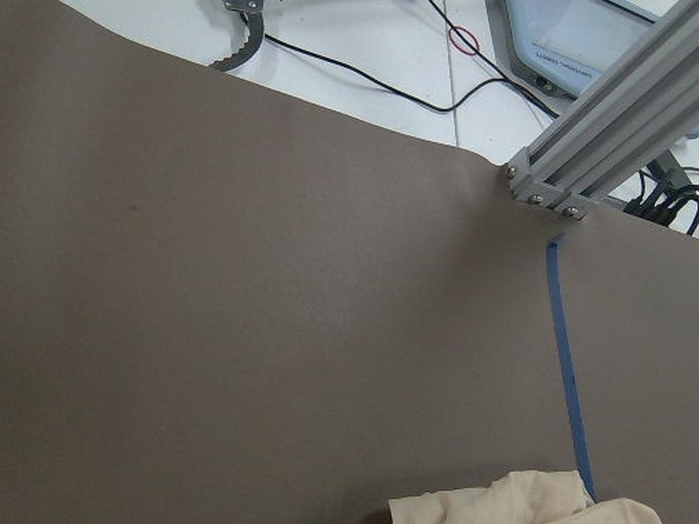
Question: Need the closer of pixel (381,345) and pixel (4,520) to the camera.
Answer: Pixel (4,520)

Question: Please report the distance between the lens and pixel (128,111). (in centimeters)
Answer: 36.0 centimetres

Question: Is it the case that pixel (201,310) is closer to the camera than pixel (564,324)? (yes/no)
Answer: Yes

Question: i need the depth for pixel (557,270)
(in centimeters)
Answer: 45.2 centimetres

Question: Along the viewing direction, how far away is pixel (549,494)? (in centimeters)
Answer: 34.2 centimetres

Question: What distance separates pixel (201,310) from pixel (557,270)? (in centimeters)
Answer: 25.7 centimetres

